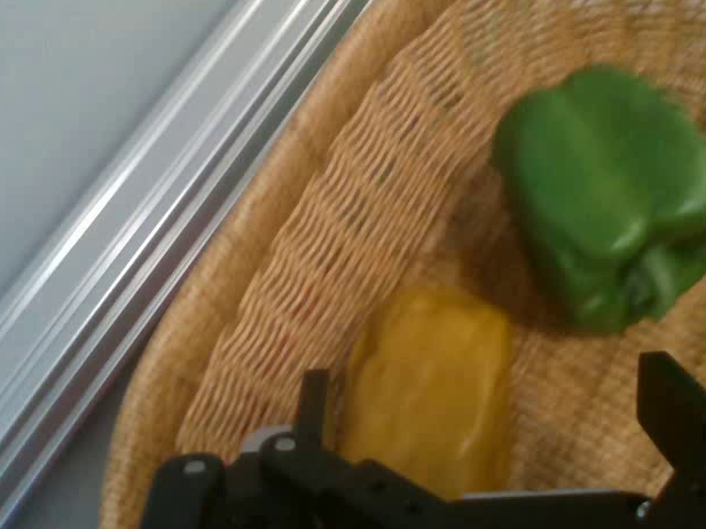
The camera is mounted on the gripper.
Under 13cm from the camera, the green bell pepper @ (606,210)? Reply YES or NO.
NO

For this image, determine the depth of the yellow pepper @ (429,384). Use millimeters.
That's 226mm.

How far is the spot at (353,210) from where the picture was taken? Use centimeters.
About 27.4cm from the camera.

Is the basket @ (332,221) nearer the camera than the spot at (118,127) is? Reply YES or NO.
YES

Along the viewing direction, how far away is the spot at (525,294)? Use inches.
The camera is 10.8in from the spot at (525,294).

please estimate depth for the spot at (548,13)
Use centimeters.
Looks like 29.7cm.

